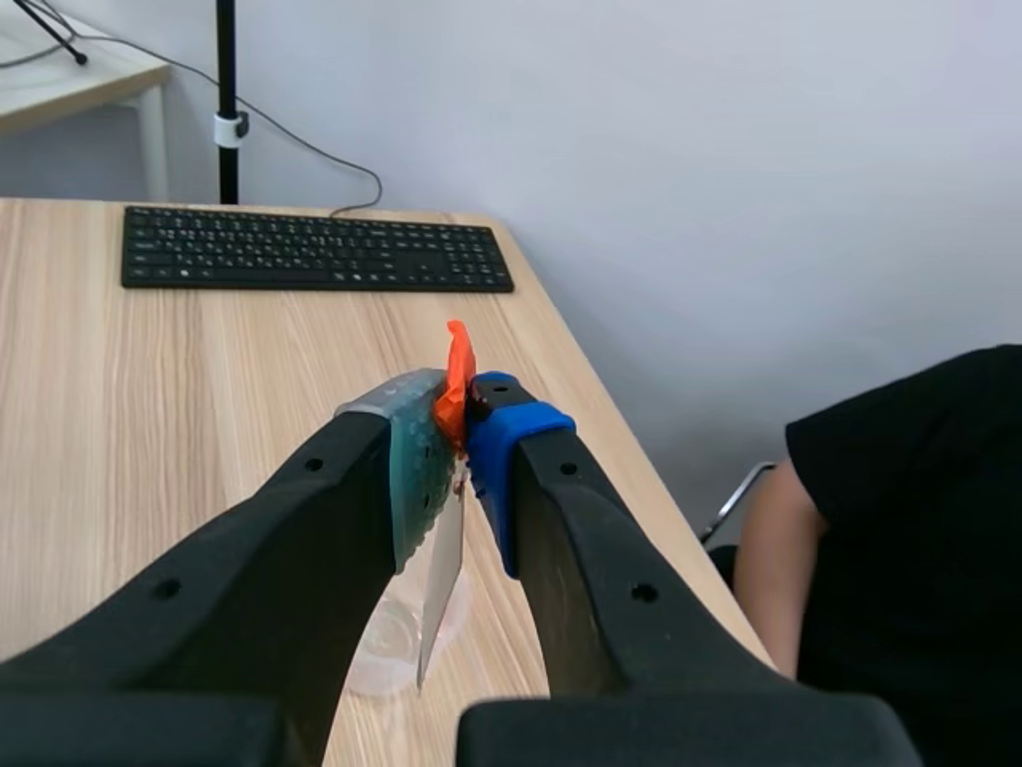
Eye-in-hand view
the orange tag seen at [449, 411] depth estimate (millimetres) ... 123
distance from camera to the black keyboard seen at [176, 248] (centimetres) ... 63
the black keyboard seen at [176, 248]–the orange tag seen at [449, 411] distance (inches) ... 25
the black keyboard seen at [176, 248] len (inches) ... 16
